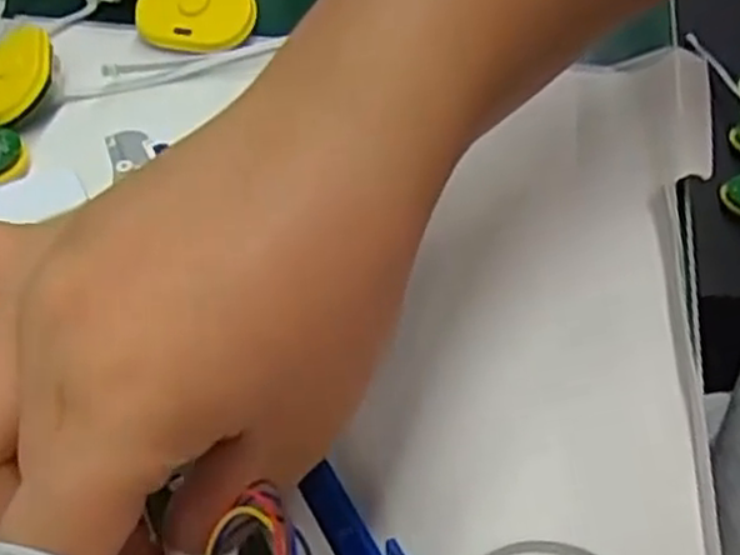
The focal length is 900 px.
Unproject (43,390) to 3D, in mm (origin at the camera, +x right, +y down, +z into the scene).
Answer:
(-59, 20, 156)

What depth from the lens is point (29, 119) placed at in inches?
13.62

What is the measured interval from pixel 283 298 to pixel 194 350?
19 millimetres

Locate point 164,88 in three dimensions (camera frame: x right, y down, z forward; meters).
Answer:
(-0.088, -0.081, 0.374)

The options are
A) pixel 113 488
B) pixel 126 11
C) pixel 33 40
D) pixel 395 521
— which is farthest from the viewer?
pixel 126 11

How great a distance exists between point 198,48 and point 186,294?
250mm

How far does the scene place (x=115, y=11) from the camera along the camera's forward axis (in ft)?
1.343

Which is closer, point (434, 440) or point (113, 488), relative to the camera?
point (113, 488)

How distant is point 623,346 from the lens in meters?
0.282

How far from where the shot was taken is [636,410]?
26.7cm

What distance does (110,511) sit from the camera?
15.2 centimetres

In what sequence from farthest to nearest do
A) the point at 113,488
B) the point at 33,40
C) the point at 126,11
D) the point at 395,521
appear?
the point at 126,11 > the point at 33,40 > the point at 395,521 > the point at 113,488

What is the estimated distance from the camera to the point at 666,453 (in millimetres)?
257

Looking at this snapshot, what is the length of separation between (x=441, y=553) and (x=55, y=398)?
11.8 centimetres

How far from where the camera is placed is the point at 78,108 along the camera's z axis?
36.5cm

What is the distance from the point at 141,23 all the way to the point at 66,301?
10.42 inches

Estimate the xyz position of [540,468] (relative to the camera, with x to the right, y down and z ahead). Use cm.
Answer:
(4.5, 5.2, 25.6)

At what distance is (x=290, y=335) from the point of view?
16.2 centimetres

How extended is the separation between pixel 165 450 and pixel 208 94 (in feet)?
0.825

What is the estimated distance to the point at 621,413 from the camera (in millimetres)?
267

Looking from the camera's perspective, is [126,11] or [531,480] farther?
[126,11]

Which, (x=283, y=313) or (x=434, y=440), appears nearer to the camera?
(x=283, y=313)

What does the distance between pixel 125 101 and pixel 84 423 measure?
0.248m
